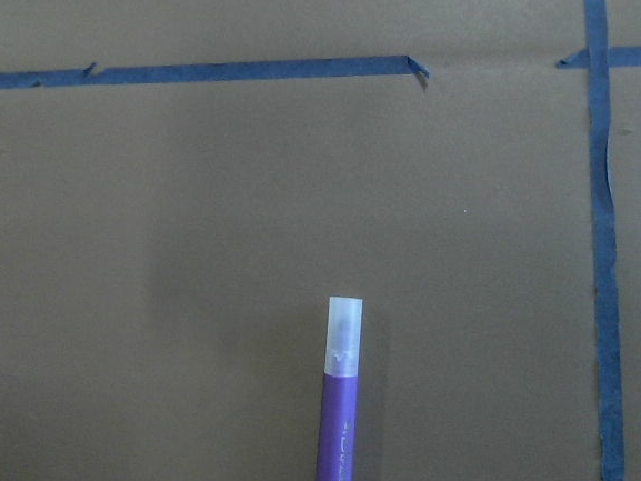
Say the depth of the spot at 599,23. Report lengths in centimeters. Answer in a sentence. I'd estimate 25.0 centimetres.
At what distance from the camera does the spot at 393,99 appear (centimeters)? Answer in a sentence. Its depth is about 26.1 centimetres.
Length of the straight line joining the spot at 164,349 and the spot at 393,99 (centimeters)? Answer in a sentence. It comes to 17.2 centimetres.
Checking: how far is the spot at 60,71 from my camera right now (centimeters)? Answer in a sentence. It's 29.2 centimetres away.
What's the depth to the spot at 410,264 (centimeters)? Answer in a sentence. The spot at 410,264 sits about 24.9 centimetres away.
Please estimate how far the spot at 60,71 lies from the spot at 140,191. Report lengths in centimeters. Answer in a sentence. That's roughly 8.9 centimetres.
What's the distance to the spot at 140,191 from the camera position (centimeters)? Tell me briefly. Roughly 27.5 centimetres.
